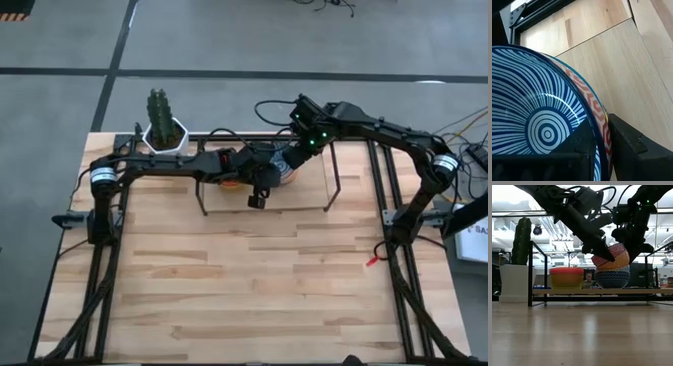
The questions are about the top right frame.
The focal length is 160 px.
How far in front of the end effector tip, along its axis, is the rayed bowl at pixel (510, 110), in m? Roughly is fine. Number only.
0.04

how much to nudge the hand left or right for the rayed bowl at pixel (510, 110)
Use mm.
80 to the left

